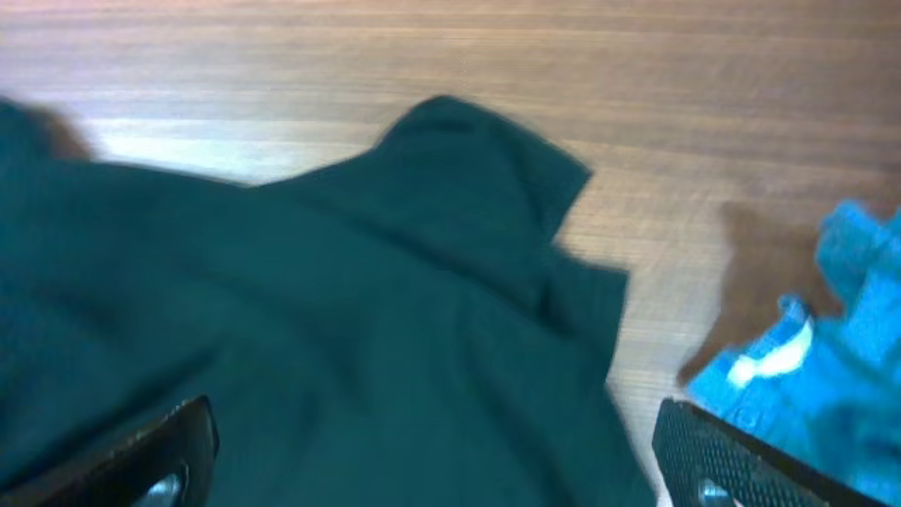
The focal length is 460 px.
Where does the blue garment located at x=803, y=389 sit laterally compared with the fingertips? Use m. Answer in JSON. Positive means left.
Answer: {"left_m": -0.173}
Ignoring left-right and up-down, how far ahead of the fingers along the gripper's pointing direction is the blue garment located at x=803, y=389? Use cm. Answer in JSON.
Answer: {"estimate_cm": 10.1}
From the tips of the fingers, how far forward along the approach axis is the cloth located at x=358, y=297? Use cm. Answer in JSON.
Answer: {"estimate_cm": 15.5}
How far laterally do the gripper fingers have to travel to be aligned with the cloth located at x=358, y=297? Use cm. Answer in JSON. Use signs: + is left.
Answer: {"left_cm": 5.1}
